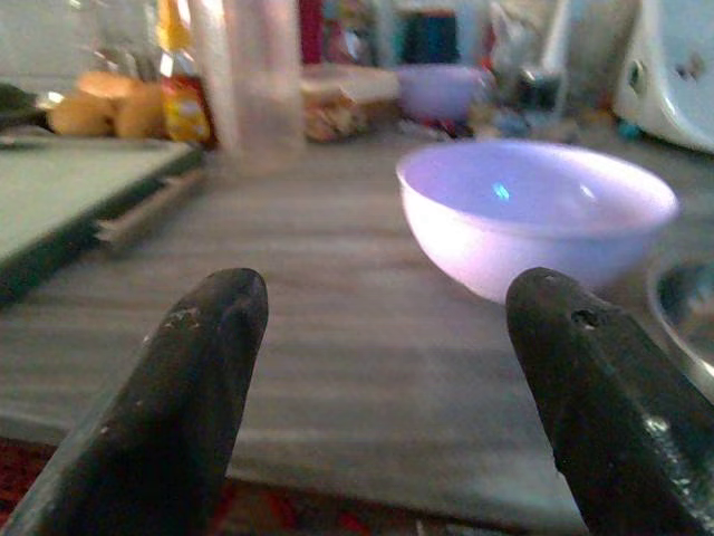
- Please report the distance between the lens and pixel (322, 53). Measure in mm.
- Approximately 630 millimeters.
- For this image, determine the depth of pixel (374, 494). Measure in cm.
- Estimated at 16.6 centimeters.
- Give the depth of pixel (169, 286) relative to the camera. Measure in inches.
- Looks like 10.3 inches.
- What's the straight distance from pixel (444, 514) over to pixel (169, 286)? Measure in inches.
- Around 7.5 inches, point to point.
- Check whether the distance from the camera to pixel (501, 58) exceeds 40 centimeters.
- yes
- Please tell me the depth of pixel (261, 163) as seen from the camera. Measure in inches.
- The camera is 17.2 inches from pixel (261, 163).
